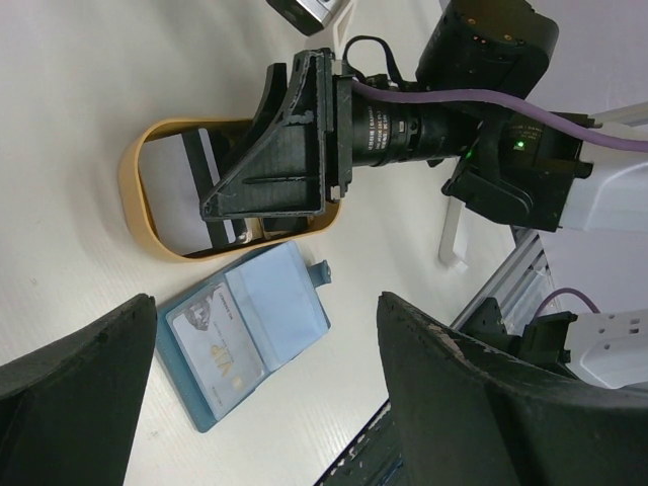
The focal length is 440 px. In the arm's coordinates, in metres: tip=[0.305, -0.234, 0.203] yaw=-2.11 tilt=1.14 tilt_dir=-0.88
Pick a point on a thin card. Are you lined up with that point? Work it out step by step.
Thin card: pixel (211, 333)
Spot straight below the gripper: (105, 304)
Gap right in the picture ≈ 0.080 m
Gap up in the picture ≈ -0.023 m
Picture right, in the arm's axes = (cos(yaw), sin(yaw)) = (cos(-2.11), sin(-2.11)) = (-0.513, -0.858)
Picture up, in the arm's axes = (-sin(yaw), cos(yaw)) = (0.858, -0.513)
Move = gap right × picture right + gap up × picture up = 0.080 × (-0.513, -0.858) + (-0.023) × (0.858, -0.513) = (-0.061, -0.057) m
Target = tip + move = (0.305, -0.234) + (-0.061, -0.057) = (0.244, -0.291) m
Distance to move = √((-0.061)² + (-0.057)²) = 0.083 m
Lined up (within 0.02 m)? 0.083 ≥ 0.02, so no
